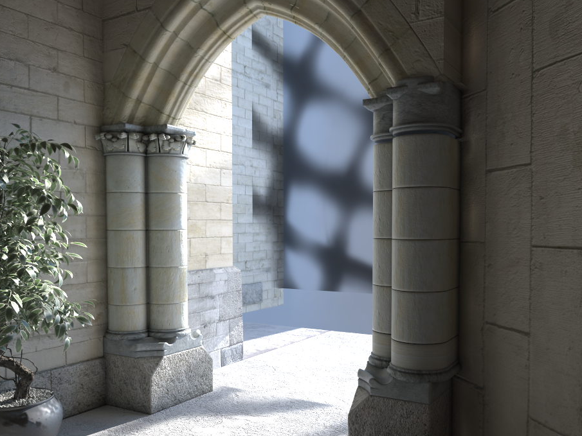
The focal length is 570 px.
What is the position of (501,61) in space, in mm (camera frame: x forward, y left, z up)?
(2433, -889, 656)

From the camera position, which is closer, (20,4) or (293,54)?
(20,4)

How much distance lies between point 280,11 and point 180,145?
1006 mm

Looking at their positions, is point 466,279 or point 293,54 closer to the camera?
point 466,279

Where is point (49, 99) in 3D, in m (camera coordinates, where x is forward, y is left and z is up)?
(3.27, 1.35, 0.66)

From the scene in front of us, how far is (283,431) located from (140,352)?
1.00 m

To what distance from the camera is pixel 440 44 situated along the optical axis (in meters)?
2.50

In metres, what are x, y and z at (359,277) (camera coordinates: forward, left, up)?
(4.71, -0.57, -0.50)

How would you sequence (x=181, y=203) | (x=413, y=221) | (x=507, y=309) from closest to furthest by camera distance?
1. (x=507, y=309)
2. (x=413, y=221)
3. (x=181, y=203)

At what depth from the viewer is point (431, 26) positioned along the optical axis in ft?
8.26

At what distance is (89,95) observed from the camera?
11.5 feet

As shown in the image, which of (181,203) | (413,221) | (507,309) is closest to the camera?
(507,309)

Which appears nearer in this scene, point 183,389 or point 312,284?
point 183,389

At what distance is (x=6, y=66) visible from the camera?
3051mm

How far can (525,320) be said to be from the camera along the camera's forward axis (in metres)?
2.23

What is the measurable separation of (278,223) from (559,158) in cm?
325

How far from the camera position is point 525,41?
7.50 feet

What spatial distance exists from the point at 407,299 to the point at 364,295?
6.85 meters

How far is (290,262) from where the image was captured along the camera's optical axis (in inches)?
199

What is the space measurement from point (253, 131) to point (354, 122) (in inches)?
39.9

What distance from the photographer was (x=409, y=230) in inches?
99.1

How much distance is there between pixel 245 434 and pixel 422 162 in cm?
170

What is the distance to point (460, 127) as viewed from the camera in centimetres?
272
